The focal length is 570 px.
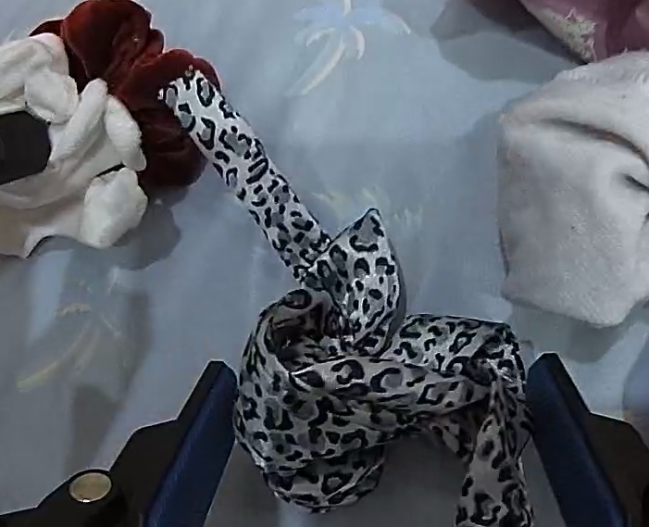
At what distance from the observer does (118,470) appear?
0.085m

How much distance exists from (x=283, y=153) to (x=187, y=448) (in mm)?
99

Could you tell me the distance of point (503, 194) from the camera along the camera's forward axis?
10.7 cm

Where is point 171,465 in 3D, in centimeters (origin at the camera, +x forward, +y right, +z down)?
(8.5, -2.5, 3.2)

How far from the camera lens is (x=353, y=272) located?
0.125m

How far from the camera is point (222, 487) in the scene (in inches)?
5.00

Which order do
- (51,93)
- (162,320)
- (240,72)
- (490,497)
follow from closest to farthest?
(490,497) < (51,93) < (162,320) < (240,72)

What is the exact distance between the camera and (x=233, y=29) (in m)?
0.201

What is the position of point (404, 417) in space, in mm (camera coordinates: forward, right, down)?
(105, 15, 29)

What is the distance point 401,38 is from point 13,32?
22.9 centimetres

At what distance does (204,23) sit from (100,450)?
6.24 inches

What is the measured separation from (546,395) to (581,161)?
0.141 feet

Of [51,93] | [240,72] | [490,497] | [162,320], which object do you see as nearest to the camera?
[490,497]

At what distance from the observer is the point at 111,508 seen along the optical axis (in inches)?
2.95

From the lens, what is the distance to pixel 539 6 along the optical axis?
0.450ft

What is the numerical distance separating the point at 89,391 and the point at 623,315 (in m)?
0.135

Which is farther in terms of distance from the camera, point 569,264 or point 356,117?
point 356,117

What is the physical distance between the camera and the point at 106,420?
0.470ft

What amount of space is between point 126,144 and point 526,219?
0.099 m

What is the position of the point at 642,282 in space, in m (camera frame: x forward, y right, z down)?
(0.090, 0.056, 0.004)

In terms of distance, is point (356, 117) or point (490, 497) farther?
point (356, 117)

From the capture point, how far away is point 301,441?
10.3 cm
